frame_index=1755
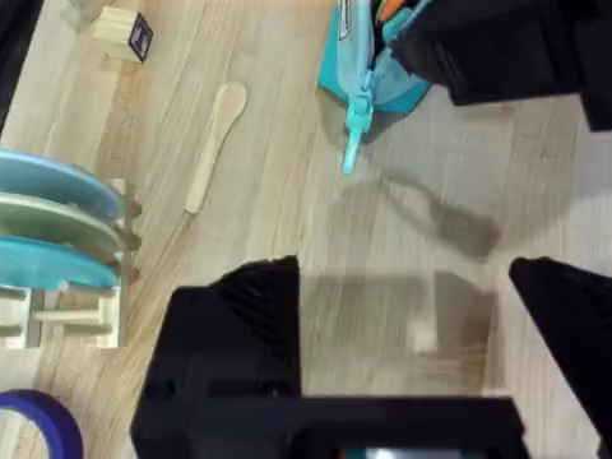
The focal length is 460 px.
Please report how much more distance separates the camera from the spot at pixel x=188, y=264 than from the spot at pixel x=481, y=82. About 17.4 centimetres.
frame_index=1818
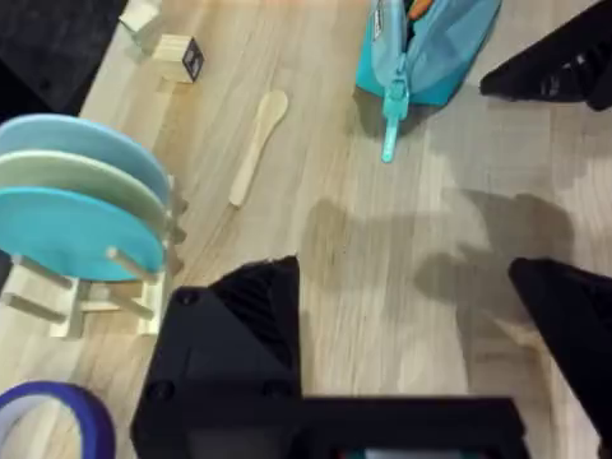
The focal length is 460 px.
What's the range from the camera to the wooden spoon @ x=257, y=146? Approximately 38.2 centimetres.
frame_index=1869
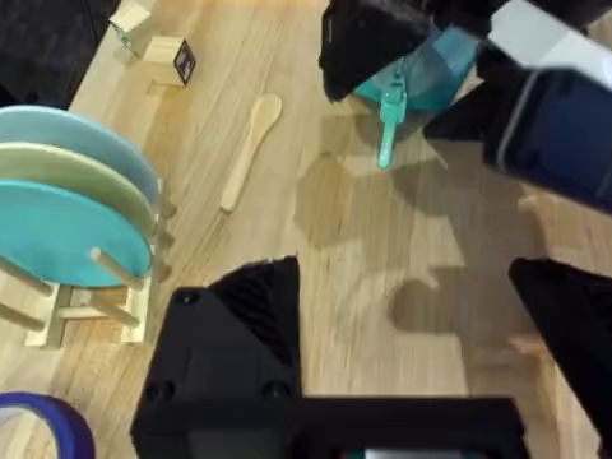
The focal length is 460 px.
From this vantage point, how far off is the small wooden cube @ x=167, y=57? That's 39.2 centimetres.
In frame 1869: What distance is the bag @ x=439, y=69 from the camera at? It's 32.9 centimetres away.
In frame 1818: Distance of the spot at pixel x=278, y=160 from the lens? 38.0 centimetres, roughly.
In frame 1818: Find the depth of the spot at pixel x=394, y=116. 35.1 centimetres or so.
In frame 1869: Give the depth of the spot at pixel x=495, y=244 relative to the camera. Roughly 31.7 centimetres from the viewpoint.
